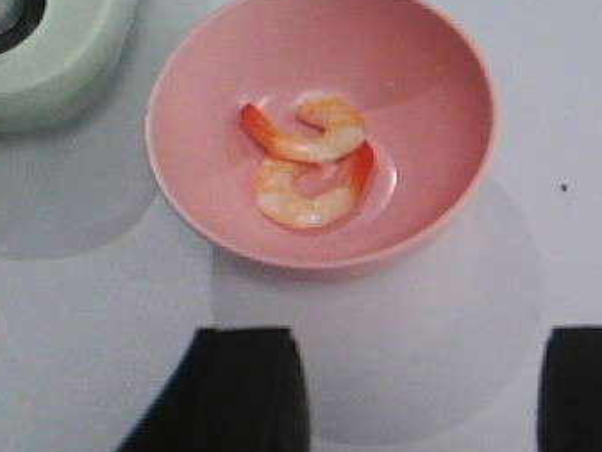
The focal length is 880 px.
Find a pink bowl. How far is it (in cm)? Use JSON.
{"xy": [361, 41], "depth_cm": 38.3}
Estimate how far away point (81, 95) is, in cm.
36.7
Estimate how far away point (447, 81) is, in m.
0.370
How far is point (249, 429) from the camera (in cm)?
8.8
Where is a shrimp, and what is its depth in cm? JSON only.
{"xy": [290, 208], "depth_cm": 36.7}
